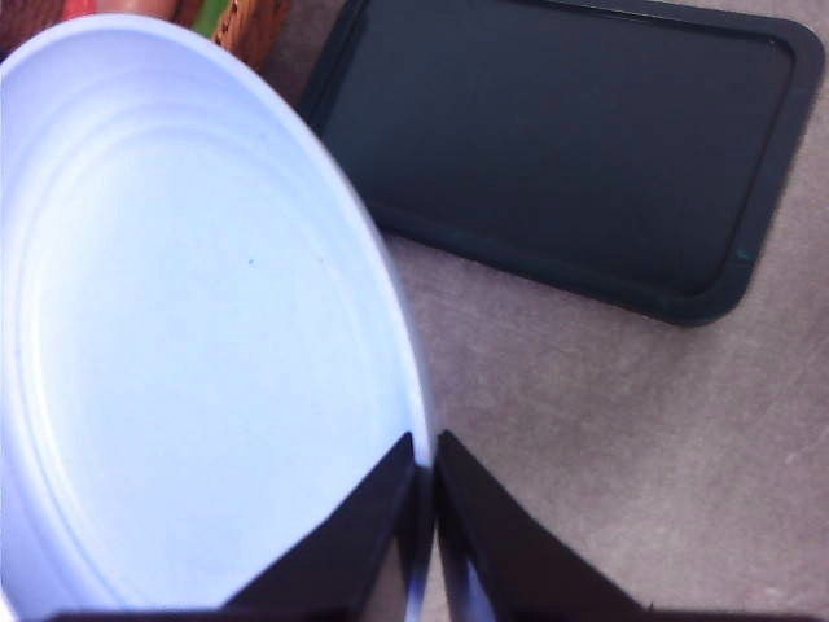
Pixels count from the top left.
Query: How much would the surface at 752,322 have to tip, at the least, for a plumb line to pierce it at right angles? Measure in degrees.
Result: 0
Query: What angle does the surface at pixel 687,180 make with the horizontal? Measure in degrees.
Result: 1
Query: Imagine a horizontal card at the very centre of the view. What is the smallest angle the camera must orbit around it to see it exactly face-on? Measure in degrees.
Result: 22
